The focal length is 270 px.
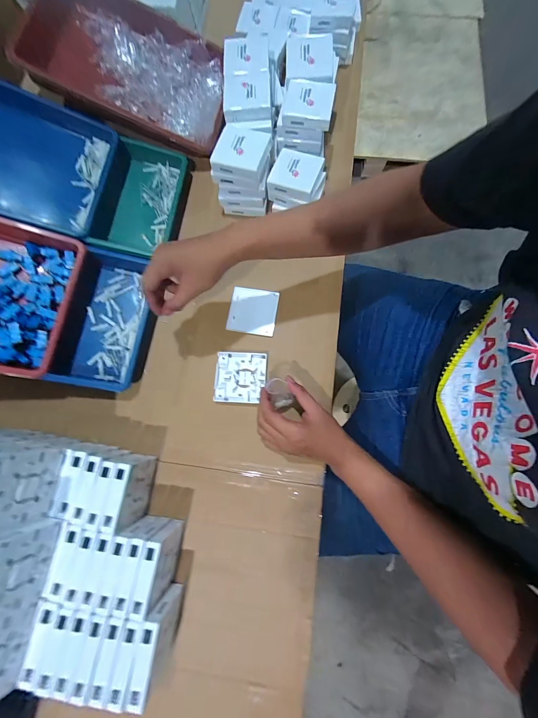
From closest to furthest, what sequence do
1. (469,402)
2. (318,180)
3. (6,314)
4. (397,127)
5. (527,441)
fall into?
1. (527,441)
2. (469,402)
3. (6,314)
4. (318,180)
5. (397,127)

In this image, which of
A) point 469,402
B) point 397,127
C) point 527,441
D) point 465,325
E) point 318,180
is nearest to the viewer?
point 527,441

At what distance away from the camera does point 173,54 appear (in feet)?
1.818

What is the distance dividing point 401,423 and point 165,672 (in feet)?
1.611

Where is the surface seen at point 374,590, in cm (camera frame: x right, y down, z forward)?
(40.0, 87.2, 104.9)

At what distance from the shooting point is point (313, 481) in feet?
1.476

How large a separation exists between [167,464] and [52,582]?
0.596ft

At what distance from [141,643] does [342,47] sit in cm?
109.6

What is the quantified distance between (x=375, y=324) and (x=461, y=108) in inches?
61.94

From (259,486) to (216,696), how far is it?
281 millimetres

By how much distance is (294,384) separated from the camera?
41.9 centimetres

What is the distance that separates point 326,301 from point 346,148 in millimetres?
388

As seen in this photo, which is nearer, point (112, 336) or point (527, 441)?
point (527, 441)

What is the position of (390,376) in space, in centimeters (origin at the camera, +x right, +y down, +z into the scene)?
(19.2, 2.7, 42.9)

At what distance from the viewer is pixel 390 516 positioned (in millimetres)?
362

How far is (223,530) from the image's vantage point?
1.467 feet

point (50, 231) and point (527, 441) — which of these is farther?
point (50, 231)

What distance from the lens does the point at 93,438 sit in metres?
0.473

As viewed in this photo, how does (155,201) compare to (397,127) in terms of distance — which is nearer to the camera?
(155,201)

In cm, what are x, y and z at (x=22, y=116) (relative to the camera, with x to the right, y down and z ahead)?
(-43.1, -42.3, 47.9)

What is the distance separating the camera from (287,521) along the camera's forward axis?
17.35 inches

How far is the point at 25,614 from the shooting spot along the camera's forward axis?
34.4cm

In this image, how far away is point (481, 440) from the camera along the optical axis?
275mm
